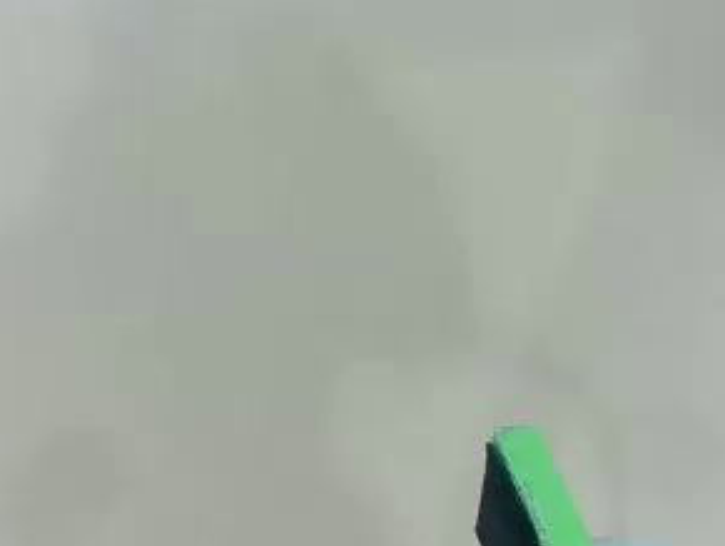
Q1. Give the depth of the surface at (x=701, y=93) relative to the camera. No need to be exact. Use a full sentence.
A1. The range from the camera to the surface at (x=701, y=93) is 26 cm.

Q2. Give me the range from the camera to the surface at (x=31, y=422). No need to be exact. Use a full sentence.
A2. The estimated depth of the surface at (x=31, y=422) from the camera is 25 cm.

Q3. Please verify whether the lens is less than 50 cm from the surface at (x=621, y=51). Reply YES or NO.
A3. YES

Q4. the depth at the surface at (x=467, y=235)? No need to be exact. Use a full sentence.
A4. As far as I can tell, the surface at (x=467, y=235) is 26 cm from the camera.

